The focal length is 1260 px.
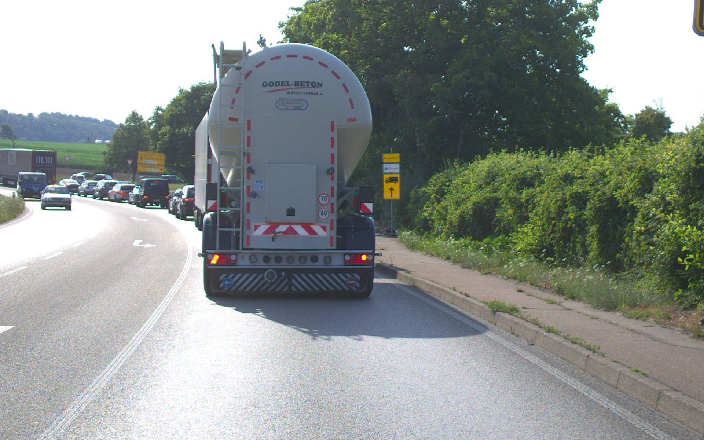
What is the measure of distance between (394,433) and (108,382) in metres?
2.92

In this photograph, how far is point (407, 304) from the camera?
18.0 meters

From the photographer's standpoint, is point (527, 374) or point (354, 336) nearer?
point (527, 374)

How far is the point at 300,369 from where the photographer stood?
11.0 meters

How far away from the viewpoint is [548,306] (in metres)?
16.3

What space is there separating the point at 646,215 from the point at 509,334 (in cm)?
593

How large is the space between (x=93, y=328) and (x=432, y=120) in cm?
3151

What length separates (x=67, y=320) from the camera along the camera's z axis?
14751mm

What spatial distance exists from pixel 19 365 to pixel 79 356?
30.8 inches

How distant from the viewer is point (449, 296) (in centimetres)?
1883

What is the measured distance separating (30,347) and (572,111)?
3410 cm

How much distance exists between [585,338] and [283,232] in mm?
6590

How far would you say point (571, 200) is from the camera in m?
22.8

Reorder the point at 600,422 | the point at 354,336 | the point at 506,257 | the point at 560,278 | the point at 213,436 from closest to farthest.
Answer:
the point at 213,436, the point at 600,422, the point at 354,336, the point at 560,278, the point at 506,257

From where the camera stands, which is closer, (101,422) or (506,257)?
(101,422)

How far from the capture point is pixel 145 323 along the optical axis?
14655 millimetres

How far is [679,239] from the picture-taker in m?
16.2

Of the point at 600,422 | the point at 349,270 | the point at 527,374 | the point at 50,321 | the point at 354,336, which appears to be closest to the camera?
the point at 600,422

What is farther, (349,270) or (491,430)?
(349,270)

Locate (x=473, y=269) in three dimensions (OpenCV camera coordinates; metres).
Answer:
(2.40, 1.04, 24.34)

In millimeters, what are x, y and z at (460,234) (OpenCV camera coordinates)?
(2784, 481, 31505)

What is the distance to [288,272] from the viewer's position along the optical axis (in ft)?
59.1

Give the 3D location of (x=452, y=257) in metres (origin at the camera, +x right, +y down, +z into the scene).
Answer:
(2.34, 0.95, 28.73)
